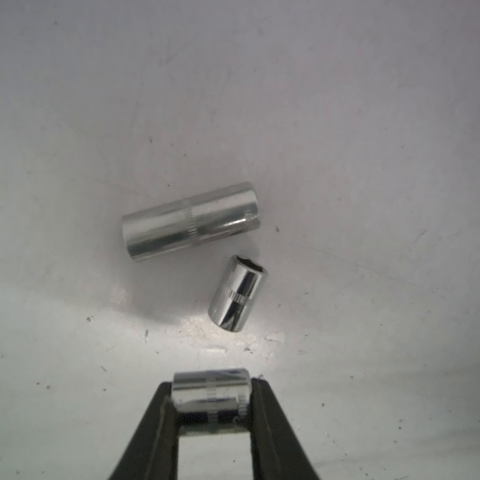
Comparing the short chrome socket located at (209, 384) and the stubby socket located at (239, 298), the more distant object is the stubby socket.
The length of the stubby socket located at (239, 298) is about 3 centimetres.
